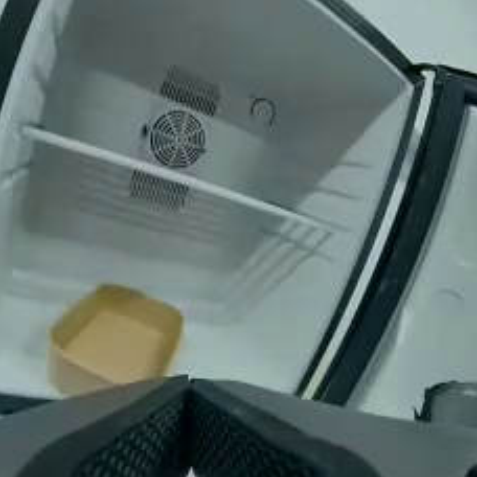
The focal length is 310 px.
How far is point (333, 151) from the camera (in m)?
0.413
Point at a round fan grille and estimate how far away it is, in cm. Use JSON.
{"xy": [176, 134], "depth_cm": 44.1}
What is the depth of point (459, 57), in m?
1.094
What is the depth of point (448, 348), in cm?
27.1
